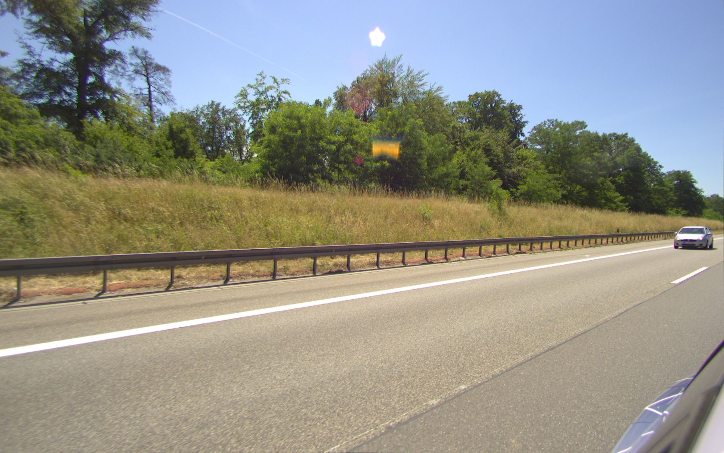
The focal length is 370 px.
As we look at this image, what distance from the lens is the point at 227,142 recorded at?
69.3 metres

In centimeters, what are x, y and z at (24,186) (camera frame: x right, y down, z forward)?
(-921, -95, 1036)

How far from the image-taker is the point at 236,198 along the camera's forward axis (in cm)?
1418

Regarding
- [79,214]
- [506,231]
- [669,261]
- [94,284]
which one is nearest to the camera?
[94,284]

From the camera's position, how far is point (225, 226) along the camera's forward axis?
38.6 ft

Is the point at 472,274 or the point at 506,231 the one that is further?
the point at 506,231

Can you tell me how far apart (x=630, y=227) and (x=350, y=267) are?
38.1 meters

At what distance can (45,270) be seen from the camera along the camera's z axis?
7.15 m

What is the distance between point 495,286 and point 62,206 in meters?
11.3

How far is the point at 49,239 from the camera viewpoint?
9124 millimetres

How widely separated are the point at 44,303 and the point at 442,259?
488 inches

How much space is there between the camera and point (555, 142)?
2328 inches

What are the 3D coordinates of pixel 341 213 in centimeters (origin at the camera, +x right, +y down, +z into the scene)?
(-70, -38, 1656)

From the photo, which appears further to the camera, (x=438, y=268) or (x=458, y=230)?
(x=458, y=230)

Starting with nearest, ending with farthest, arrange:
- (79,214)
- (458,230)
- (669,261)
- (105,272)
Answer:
1. (105,272)
2. (79,214)
3. (669,261)
4. (458,230)

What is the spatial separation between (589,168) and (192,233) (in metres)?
60.0

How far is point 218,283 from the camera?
927 centimetres

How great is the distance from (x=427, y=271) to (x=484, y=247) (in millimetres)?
8609

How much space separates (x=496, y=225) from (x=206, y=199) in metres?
16.5

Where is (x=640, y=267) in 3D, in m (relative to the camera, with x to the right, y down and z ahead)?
(9.77, 1.50, 12.89)

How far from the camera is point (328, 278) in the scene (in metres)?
10.2

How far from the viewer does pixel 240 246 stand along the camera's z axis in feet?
38.7

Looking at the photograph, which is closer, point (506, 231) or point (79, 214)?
point (79, 214)
